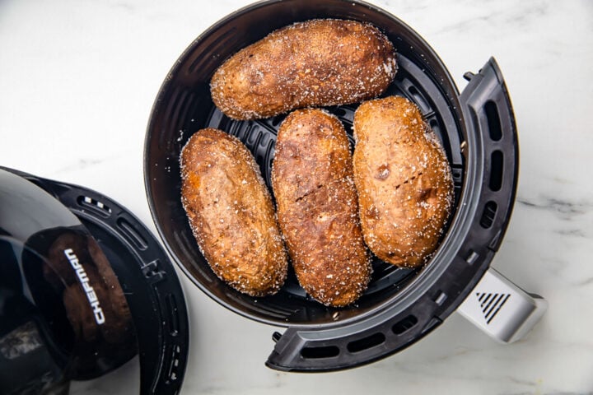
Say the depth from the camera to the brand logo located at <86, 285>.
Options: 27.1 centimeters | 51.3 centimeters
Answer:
51.3 centimeters
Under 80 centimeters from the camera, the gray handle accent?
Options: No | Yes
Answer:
Yes
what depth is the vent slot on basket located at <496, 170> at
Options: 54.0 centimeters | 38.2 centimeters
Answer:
54.0 centimeters
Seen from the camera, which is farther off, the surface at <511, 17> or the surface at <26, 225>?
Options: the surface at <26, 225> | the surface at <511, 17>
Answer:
the surface at <511, 17>
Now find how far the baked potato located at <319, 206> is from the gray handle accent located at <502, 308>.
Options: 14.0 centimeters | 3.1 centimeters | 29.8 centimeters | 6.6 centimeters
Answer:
14.0 centimeters
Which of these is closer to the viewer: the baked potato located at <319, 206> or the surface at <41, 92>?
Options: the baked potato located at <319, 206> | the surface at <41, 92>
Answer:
the baked potato located at <319, 206>
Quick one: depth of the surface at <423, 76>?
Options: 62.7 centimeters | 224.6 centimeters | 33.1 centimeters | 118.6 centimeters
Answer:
62.7 centimeters
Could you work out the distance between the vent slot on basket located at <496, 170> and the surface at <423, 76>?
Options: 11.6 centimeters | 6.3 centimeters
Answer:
11.6 centimeters
